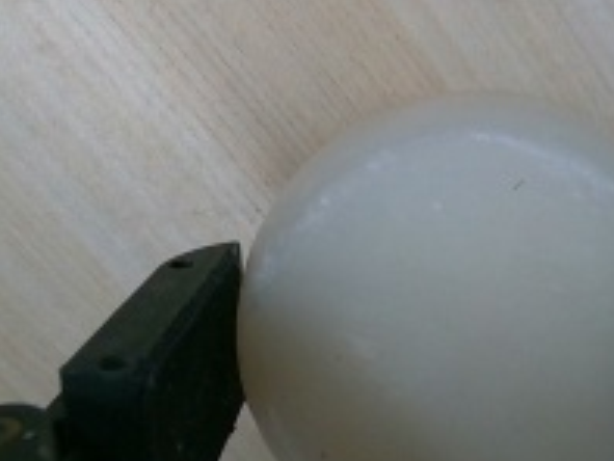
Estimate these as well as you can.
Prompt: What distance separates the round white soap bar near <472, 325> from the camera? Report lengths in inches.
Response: about 3.0 inches

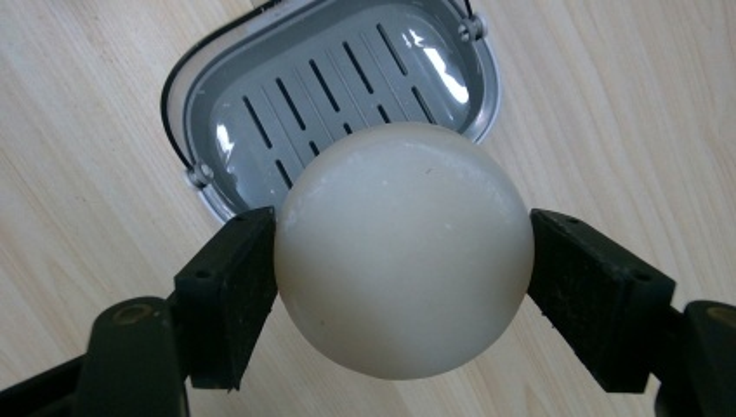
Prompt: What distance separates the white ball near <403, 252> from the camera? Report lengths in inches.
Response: about 3.1 inches

